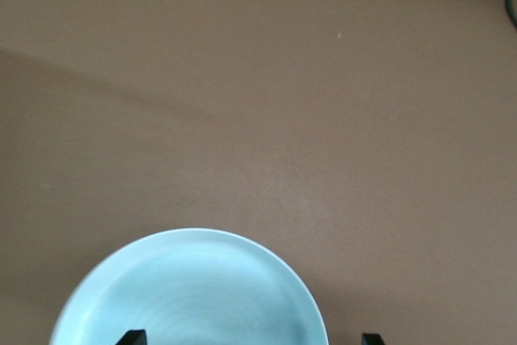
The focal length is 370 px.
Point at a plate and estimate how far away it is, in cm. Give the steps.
Position in the image: (229, 318)
Edges: (54, 330), (324, 330)
Size in the image = 324 - 54 = 270 px
Actual size ~ 18.3 cm
Distance from the camera = focal length * actual size / size in the image = 370 * 18.3 / 270 = 25.1 cm
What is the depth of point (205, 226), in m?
0.268
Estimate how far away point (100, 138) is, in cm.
27.0
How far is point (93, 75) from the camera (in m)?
0.275
